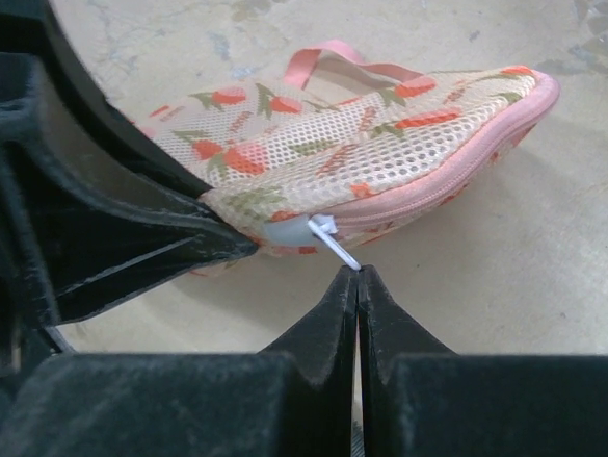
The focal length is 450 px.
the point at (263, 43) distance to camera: 392 millimetres
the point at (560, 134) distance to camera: 281 millimetres
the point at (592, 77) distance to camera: 286 millimetres
